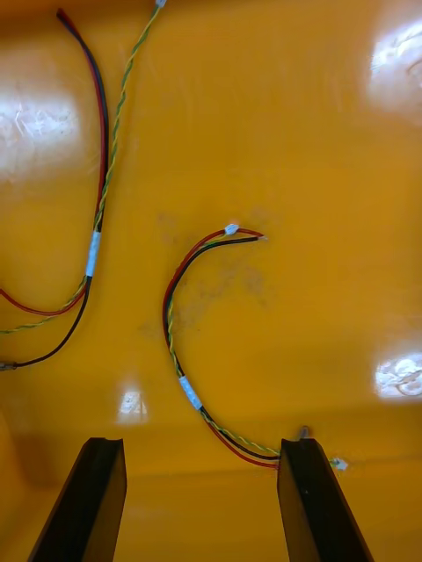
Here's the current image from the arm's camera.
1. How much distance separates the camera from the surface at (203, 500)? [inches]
The depth is 8.3 inches.
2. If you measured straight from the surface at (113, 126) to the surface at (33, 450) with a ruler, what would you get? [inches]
~8.1 inches
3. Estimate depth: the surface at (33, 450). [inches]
Its depth is about 8.8 inches.
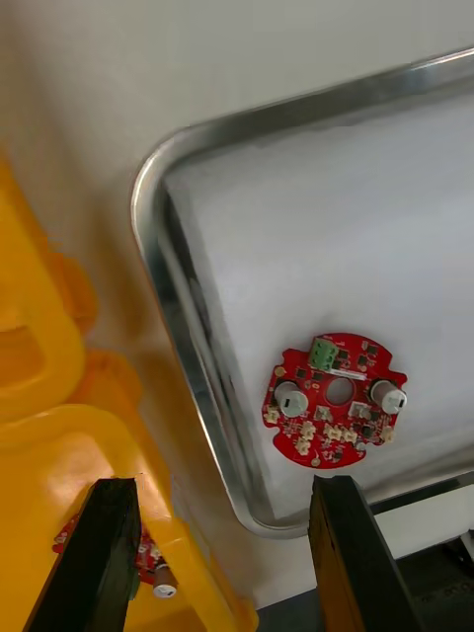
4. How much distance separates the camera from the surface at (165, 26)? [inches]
The depth is 6.9 inches.
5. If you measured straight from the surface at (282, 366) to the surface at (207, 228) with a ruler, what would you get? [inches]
~3.7 inches
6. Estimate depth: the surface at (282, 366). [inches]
Its depth is about 9.2 inches.
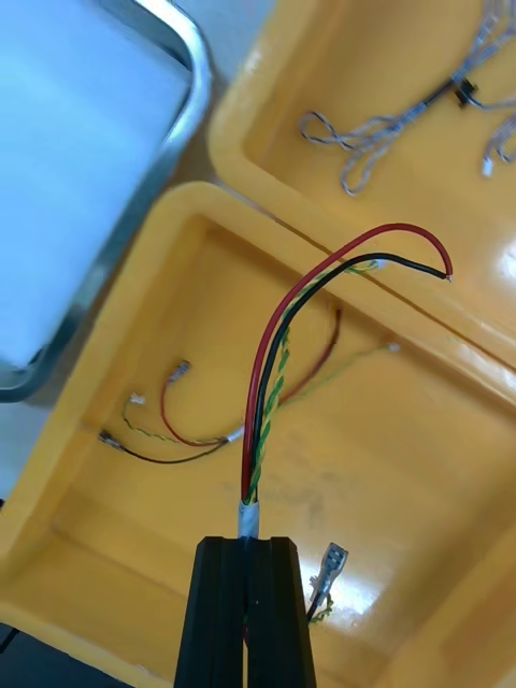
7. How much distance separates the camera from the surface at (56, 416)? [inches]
The depth is 9.4 inches.
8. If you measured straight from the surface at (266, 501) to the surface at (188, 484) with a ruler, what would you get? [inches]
~2.3 inches
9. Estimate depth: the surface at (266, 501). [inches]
Its depth is about 12.5 inches.
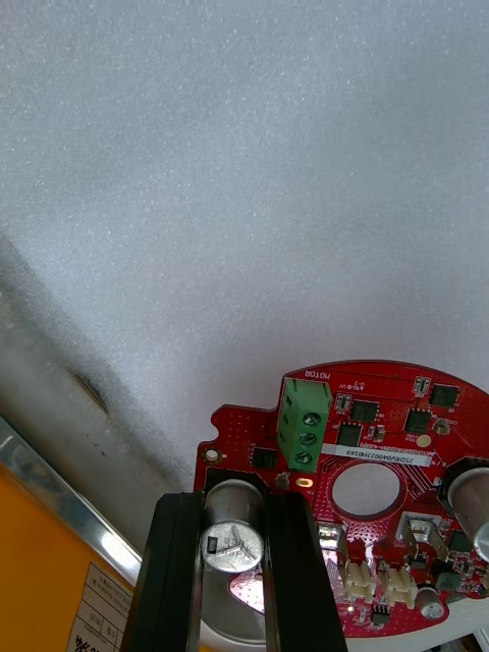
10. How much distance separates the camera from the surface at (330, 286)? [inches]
The depth is 4.9 inches.
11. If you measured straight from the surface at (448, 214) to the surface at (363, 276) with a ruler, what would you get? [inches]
~1.2 inches
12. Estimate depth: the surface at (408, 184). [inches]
Its depth is about 4.5 inches.
